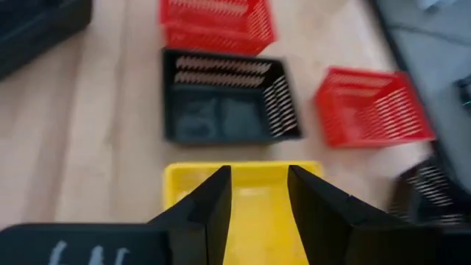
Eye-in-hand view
Give the two-axis move, ignoring depth, that centers the gripper on the yellow basket @ (263, 239).
19 millimeters to the right, then 142 millimeters down

Please say distance from gripper finger tip until the black basket @ (229, 102).
215 millimeters

Is the gripper going to be short of the red basket @ (370, 111) even after moving 410 millimeters in the direction it points?
nope

For alignment with the red basket @ (370, 111), what lateral step should the arm take?
214 millimeters to the right

